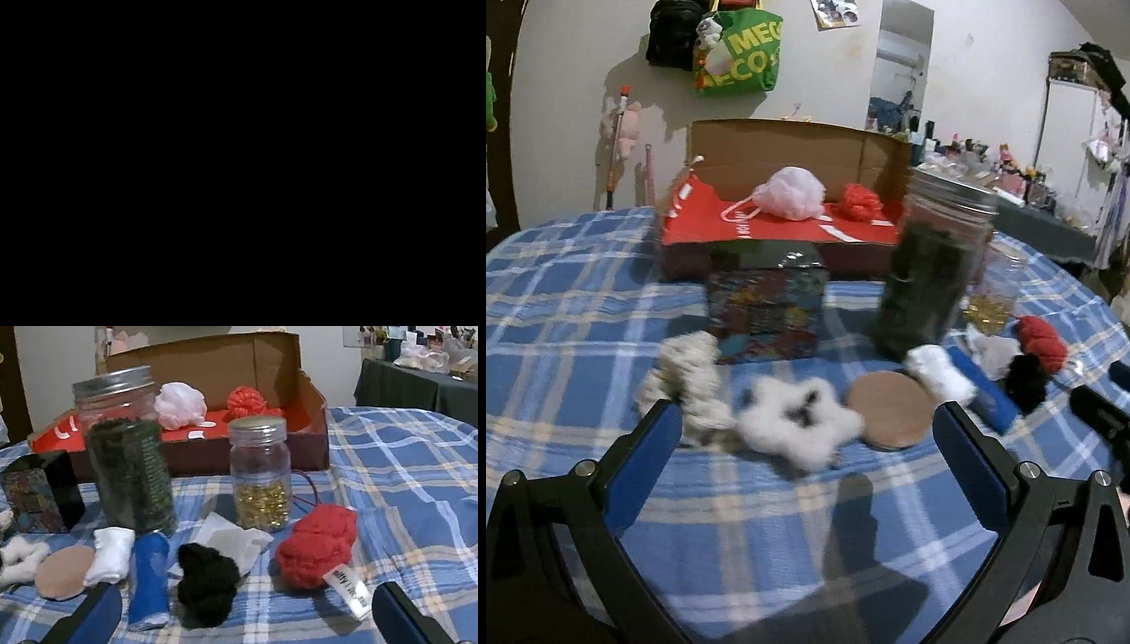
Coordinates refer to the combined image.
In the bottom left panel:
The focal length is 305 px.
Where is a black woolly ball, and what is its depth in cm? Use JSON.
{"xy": [208, 582], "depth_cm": 14.7}
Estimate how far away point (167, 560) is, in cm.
19.3
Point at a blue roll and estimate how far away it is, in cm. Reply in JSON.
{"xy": [149, 580], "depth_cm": 16.8}
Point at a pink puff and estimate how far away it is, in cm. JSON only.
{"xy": [181, 404], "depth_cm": 43.0}
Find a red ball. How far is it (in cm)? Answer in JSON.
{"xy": [246, 402], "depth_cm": 45.2}
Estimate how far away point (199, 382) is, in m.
0.510
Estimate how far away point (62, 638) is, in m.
0.069
